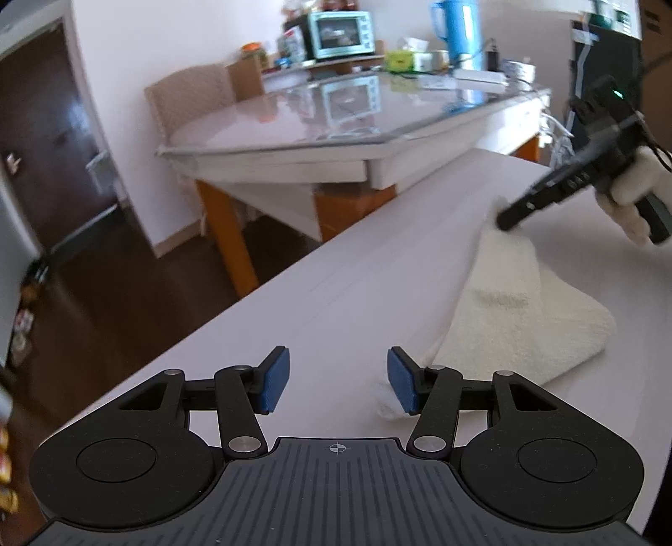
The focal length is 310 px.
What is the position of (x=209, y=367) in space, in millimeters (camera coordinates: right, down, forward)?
(-105, 75, 238)

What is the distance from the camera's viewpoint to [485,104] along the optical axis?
45.5 centimetres

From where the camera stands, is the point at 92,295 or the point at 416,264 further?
the point at 92,295

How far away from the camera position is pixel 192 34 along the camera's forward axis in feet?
3.73

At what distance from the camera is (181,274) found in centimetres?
148.9

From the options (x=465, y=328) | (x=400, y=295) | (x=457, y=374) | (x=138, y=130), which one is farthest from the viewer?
(x=138, y=130)

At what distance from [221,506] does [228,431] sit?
25 mm

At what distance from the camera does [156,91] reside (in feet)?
3.51

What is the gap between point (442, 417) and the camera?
0.231ft

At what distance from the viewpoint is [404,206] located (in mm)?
386

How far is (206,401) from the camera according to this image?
0.290 feet

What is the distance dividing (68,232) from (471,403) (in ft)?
11.10

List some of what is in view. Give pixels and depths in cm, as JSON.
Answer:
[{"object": "pale wooden table", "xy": [345, 294], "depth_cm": 28.2}, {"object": "cream towel", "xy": [516, 318], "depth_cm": 21.7}]

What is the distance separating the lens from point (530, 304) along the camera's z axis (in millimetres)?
223

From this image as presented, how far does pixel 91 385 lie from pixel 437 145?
1.51 m

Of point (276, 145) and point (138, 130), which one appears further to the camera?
point (138, 130)

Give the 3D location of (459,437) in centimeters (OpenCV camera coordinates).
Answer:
(7.6, 9.9, 16.5)

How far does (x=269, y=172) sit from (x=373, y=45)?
176.7 centimetres
